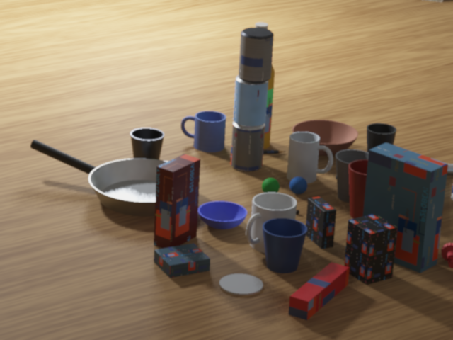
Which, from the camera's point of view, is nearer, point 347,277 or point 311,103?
point 347,277

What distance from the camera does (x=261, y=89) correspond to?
3731mm

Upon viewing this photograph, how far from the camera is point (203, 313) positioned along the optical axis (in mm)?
3162

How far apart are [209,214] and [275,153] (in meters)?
0.417

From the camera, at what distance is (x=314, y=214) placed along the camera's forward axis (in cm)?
345.7

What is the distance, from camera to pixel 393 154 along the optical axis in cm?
335.2

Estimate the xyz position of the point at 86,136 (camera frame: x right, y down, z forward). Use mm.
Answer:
(-335, -80, 3957)

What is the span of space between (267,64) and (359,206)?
39.4 cm

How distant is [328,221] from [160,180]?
36.1 centimetres

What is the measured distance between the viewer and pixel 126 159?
12.213 feet

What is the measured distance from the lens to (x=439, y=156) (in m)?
3.958

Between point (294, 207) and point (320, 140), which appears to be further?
point (320, 140)

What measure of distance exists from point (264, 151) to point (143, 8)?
1.142m

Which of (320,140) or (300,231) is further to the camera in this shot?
(320,140)

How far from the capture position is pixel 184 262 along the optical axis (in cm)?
329.6

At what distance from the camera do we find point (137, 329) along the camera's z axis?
308.9 centimetres

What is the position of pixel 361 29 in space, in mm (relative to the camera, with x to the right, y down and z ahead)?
(394, -410, 4831)

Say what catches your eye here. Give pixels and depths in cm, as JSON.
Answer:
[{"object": "cup", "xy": [283, 244], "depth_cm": 329.9}]
